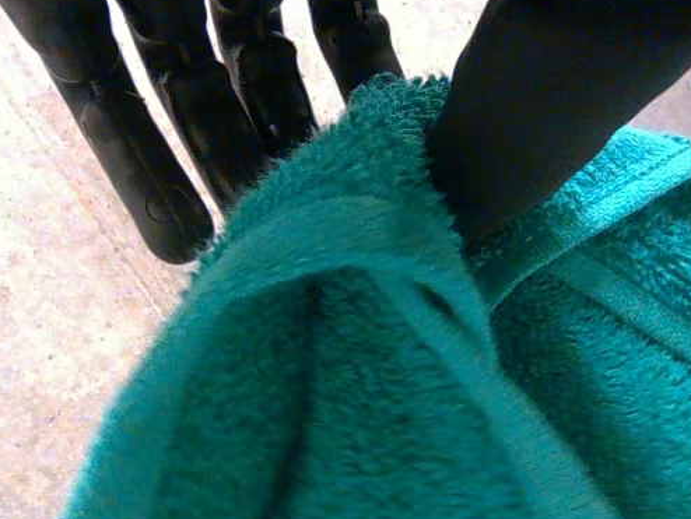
If I'm looking through this camera, how far away is pixel (38, 238) in cm? 60.0 centimetres
is pixel (67, 350) closer than 100 centimetres to the camera yes
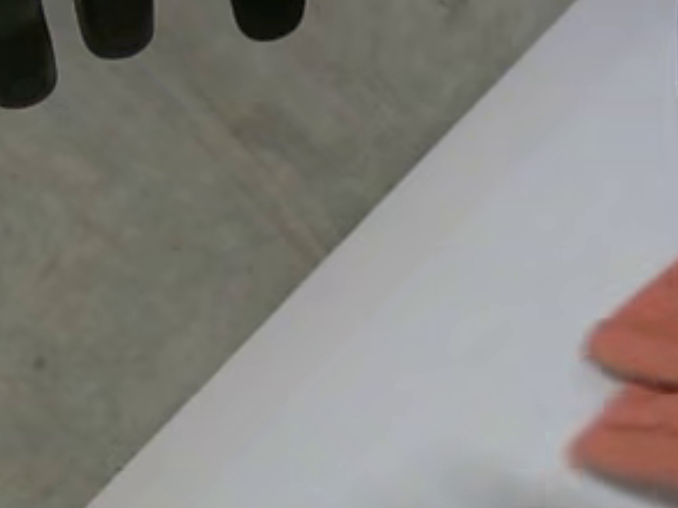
If I'm looking through this camera, how far away is pixel (119, 182) in cm? 66.1 centimetres
is pixel (240, 84) closer than 130 centimetres to the camera yes
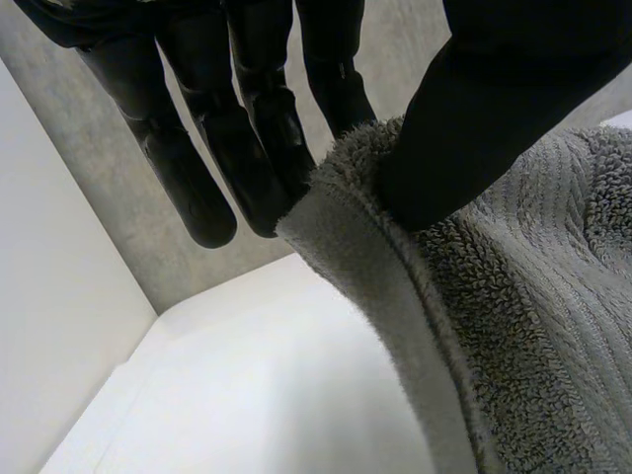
If I'm looking through this camera, how far away is pixel (365, 433) in cm? 23.5 centimetres
is pixel (120, 346) closer than 30 centimetres to the camera no
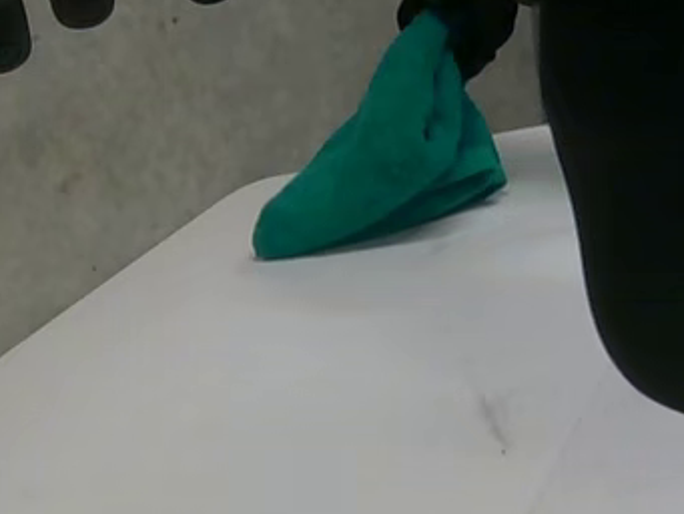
If I'm looking through this camera, how far away is pixel (584, 420) in cm? 34.7 centimetres
is pixel (544, 438) closer than 50 centimetres to the camera yes
